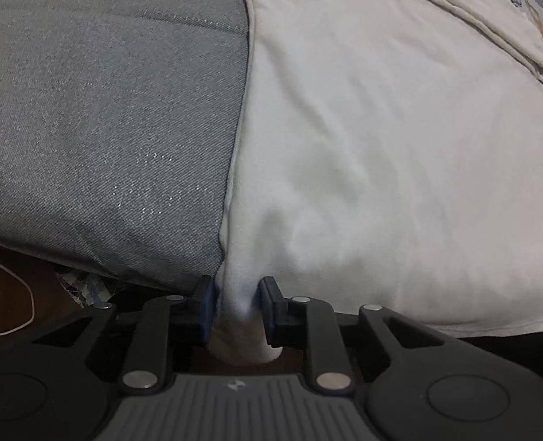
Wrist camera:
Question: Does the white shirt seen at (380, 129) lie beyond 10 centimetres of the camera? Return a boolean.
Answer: True

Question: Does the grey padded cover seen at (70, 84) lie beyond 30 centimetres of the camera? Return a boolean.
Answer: False

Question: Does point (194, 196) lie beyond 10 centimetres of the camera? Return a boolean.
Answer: True

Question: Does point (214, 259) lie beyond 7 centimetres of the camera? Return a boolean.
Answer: True

